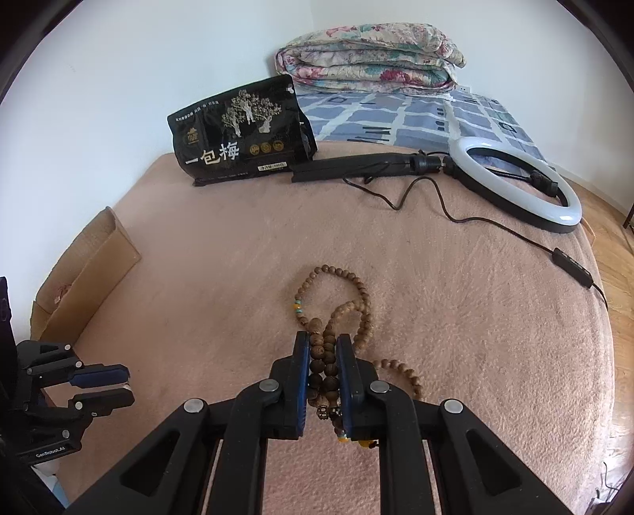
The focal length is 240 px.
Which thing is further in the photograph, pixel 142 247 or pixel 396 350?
pixel 142 247

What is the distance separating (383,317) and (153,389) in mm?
215

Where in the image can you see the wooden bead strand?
(333, 317)

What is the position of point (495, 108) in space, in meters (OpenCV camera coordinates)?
(0.734, -0.691, 0.629)

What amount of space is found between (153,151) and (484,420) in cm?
85.6

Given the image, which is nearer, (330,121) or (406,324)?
(406,324)

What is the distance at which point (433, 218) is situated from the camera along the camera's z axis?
9.59 inches

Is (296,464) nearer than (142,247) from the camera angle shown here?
Yes

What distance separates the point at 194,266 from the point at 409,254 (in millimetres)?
232

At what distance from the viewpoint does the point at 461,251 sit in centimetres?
21.0

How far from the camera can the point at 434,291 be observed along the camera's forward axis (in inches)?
7.47

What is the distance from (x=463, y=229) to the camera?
0.228 meters

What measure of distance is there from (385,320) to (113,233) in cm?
34.2

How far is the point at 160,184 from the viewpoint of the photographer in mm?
448

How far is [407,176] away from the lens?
30.3cm

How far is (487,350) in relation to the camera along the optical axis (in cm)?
14.8

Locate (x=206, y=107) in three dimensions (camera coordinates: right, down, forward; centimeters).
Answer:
(-17.6, -26.1, 28.3)

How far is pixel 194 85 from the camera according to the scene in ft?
1.747

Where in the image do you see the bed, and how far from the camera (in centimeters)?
(455, 317), 17.1 centimeters
